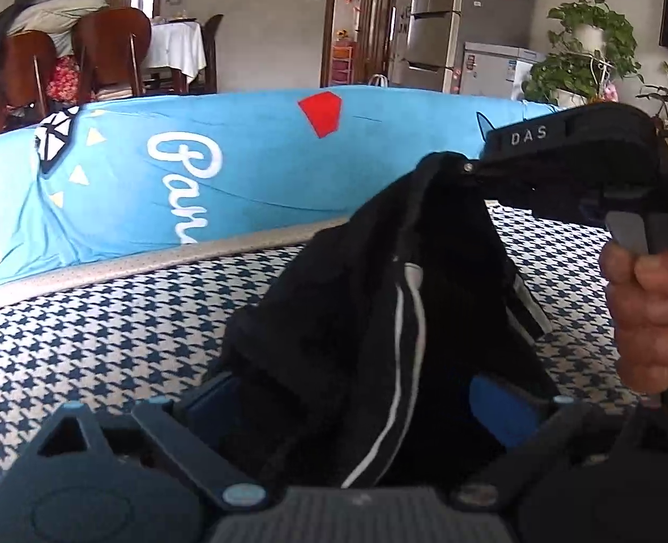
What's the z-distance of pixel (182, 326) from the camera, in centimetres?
32.6 centimetres

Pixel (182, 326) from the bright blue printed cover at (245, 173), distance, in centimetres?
19.9 centimetres

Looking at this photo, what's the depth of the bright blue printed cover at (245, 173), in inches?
17.3 inches

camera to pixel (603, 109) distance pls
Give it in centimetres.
12.5 centimetres

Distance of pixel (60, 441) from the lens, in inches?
2.8 inches

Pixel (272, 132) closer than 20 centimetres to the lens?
no

